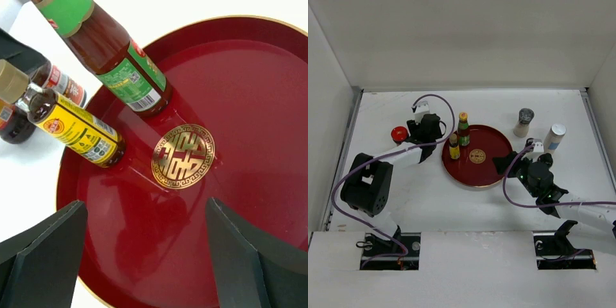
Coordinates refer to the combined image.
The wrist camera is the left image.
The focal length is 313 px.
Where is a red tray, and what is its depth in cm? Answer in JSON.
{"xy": [281, 131], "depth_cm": 26.3}
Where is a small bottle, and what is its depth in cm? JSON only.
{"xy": [69, 124], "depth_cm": 29.4}
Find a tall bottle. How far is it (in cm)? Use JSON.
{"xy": [111, 52], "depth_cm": 27.5}
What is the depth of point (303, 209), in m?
0.23
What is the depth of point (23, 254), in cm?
8.4
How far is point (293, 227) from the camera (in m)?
0.23
